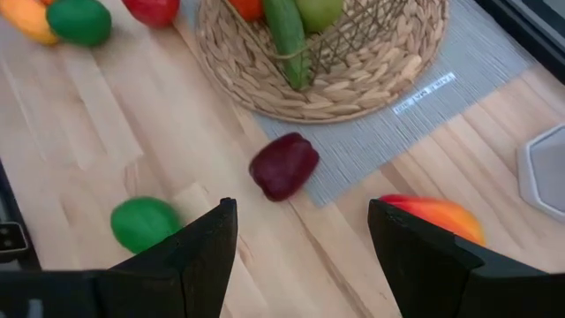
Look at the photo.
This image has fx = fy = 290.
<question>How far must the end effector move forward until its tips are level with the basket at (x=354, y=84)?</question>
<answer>31 centimetres</answer>
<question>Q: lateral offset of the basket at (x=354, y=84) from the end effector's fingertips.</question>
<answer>9 centimetres to the right</answer>
